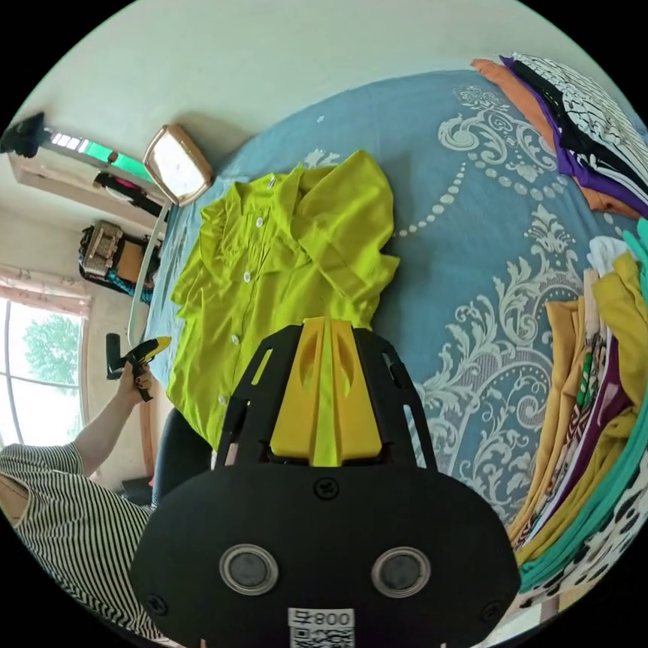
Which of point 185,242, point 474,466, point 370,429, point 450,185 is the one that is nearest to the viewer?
point 370,429

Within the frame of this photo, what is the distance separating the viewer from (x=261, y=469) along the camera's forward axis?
0.05m

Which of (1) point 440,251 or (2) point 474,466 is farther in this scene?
(1) point 440,251

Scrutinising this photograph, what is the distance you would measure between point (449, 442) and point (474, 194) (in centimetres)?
30.0

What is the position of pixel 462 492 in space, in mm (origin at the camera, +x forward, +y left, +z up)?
(40, -39, -47)

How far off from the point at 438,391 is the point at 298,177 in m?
0.34

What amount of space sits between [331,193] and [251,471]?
324 mm

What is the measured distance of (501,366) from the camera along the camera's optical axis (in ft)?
0.55

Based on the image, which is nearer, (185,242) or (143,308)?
(185,242)

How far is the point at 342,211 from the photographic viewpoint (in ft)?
0.88

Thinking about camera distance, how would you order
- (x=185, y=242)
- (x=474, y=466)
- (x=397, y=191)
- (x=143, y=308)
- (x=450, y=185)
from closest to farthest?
1. (x=474, y=466)
2. (x=450, y=185)
3. (x=397, y=191)
4. (x=185, y=242)
5. (x=143, y=308)

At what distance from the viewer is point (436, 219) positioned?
225 millimetres

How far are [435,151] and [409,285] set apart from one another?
228 millimetres

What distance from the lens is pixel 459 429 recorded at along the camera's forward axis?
17.8 centimetres

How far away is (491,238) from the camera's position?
0.607 ft

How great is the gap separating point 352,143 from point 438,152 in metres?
0.17

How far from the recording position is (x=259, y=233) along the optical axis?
0.41 metres

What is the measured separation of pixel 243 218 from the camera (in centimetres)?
45.8

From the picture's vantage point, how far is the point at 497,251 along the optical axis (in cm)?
18.0

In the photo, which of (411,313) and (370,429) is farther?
(411,313)

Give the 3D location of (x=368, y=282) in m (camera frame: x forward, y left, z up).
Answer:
(0.236, -0.051, 0.048)

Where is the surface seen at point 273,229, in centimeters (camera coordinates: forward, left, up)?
(38.2, 9.9, 18.4)

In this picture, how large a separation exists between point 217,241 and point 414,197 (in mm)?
471
